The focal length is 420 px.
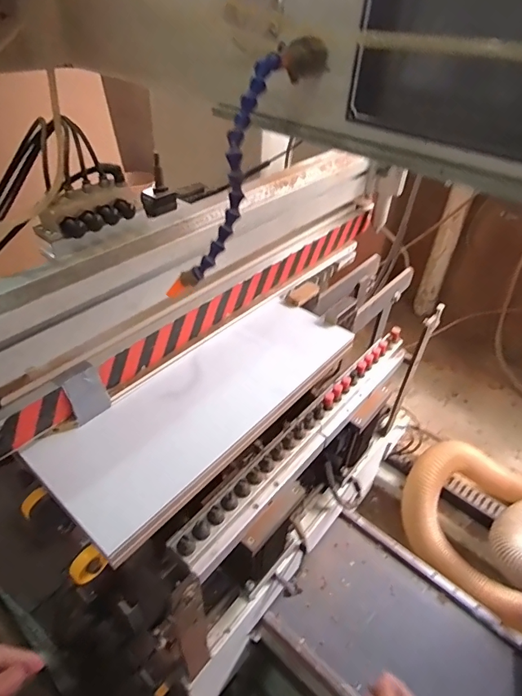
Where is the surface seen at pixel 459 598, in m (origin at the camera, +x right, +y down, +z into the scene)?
(0.511, 0.645, 1.085)

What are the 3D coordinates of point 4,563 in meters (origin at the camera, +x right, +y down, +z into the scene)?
(-0.771, 0.648, 1.267)

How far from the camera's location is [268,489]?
0.741 m

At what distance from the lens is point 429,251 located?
2097 millimetres

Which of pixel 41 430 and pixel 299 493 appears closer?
pixel 41 430

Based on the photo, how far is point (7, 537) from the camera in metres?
1.278

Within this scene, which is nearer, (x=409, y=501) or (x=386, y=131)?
(x=386, y=131)

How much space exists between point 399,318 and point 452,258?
41.5cm

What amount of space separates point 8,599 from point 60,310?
120.5cm

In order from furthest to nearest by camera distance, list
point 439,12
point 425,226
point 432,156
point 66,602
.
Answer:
point 425,226, point 66,602, point 432,156, point 439,12

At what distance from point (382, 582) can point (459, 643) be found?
212 millimetres

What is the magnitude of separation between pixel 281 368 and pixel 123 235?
1.093ft

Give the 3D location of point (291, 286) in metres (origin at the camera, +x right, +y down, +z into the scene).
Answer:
(0.063, -0.128, 0.875)

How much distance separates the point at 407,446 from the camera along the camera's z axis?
1.496m

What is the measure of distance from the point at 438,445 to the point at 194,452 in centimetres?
106.9

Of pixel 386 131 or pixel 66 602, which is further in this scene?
pixel 66 602

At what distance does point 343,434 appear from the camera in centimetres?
95.0

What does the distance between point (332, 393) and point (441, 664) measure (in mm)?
743

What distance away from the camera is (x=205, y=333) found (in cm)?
73.5

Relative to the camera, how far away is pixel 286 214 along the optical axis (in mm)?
759

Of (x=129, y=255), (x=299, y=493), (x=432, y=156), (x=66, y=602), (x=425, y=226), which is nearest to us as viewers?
(x=432, y=156)

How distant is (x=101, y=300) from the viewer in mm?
539

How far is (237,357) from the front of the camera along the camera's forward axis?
72.4 cm
